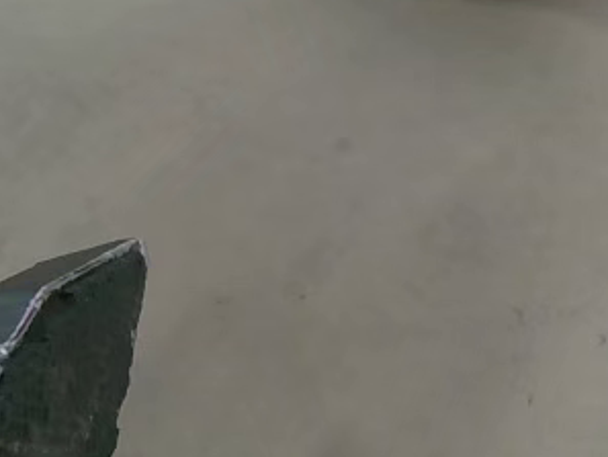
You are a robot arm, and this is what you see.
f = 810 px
Between the point at (107,369) and the point at (281,7), the one that comes first in depth is the point at (107,369).
The depth at the point at (7,160) is 18.2 cm.
Between the point at (287,85) and the point at (320,367), the greater distance from the camera belongs to the point at (287,85).
Weighing the point at (306,353) against the point at (72,449) for camera distance, the nearer is the point at (72,449).
The distance from the point at (287,85) to the point at (320,367) is 7.4 cm.
